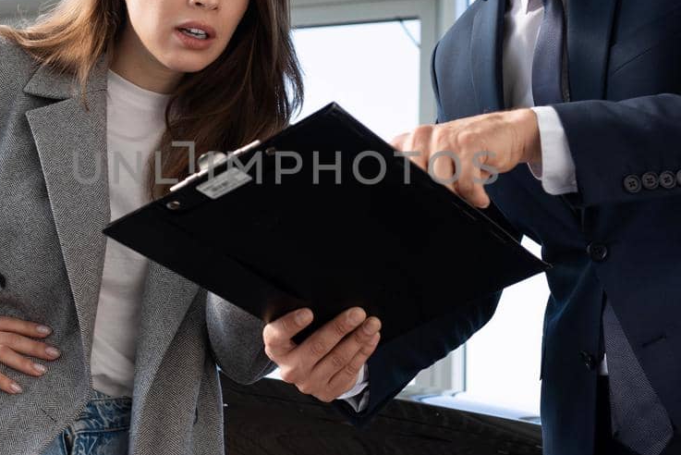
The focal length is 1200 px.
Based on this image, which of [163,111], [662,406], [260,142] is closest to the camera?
[260,142]

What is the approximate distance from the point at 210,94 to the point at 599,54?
0.52 m

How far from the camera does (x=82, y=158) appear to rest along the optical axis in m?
1.43

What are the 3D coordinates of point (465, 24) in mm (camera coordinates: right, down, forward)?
(176, -286, 1691)

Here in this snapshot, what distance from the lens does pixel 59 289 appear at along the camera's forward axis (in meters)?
1.41

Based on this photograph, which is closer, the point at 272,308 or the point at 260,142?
the point at 260,142

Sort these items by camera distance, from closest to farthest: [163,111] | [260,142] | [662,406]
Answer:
[260,142] < [662,406] < [163,111]

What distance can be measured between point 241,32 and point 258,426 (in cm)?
61

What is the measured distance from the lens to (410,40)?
4.46 metres

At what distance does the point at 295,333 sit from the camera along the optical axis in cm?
137

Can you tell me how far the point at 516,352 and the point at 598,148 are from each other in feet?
10.0

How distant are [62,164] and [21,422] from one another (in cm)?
30

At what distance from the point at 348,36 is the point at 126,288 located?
3.20 metres

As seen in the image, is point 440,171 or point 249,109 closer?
point 440,171

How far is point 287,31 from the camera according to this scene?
166 centimetres

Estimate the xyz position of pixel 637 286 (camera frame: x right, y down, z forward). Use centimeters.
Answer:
(32, 6, 132)

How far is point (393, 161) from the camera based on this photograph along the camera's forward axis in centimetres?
109

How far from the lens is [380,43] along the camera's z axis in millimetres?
4509

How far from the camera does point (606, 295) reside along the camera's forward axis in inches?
54.5

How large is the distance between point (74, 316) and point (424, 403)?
724 mm

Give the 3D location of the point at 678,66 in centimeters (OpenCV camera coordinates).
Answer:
(37, -18, 134)

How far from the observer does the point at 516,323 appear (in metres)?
4.14

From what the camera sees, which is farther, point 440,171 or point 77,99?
point 77,99
